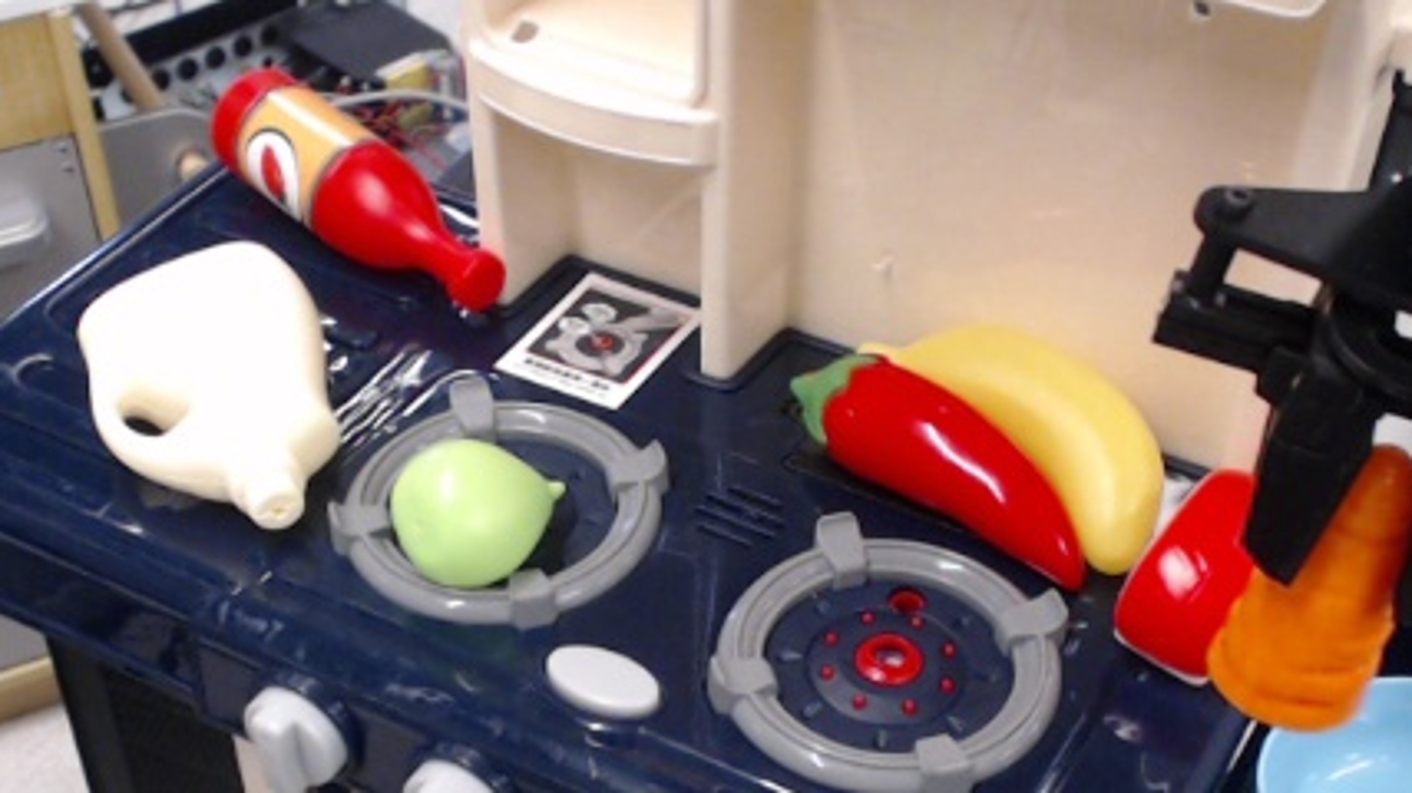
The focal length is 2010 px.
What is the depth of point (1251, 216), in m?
0.332
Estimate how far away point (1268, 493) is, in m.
0.358
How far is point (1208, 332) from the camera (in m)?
0.347
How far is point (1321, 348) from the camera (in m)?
0.336
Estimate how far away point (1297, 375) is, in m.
0.340
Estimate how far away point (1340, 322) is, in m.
0.337
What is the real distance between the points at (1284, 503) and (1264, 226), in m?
0.052
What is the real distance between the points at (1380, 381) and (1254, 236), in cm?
3.4
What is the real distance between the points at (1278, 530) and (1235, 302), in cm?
4.3
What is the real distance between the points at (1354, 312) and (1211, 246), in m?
0.026
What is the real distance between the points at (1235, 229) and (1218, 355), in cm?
2.6
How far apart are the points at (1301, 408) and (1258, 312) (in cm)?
1.9
